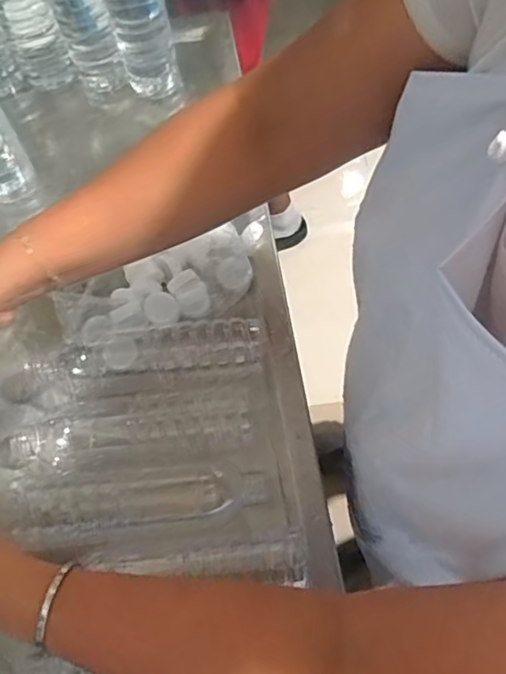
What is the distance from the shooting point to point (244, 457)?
0.467 m

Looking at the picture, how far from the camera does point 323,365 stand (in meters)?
1.665

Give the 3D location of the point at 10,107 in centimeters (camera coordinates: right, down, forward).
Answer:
(-28.3, -26.8, 66.2)

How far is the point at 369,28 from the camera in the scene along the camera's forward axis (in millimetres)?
297

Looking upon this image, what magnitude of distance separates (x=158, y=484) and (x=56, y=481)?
83mm

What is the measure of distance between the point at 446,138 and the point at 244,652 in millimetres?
279

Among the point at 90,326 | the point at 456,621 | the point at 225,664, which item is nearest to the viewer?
the point at 456,621

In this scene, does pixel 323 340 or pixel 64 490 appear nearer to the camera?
pixel 64 490

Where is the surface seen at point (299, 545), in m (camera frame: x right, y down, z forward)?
(0.039, 0.172, 0.451)

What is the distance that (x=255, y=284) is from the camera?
21.83 inches

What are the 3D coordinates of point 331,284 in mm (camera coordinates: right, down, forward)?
(231, -154, 1618)

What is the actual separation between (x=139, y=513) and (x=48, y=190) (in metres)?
0.375

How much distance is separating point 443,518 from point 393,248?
14.8 cm

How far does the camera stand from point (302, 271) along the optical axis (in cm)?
159.1

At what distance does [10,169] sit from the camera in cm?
58.7

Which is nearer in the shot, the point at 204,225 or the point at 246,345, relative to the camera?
the point at 204,225

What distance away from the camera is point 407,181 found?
0.290 metres

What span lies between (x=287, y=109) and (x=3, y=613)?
35.6 centimetres

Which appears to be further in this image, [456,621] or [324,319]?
[324,319]

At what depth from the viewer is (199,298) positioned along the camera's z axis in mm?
539

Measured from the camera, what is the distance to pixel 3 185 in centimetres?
59.7

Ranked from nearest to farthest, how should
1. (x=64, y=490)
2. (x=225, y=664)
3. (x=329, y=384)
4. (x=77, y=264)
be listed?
1. (x=225, y=664)
2. (x=77, y=264)
3. (x=64, y=490)
4. (x=329, y=384)

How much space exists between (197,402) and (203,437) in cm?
3.0
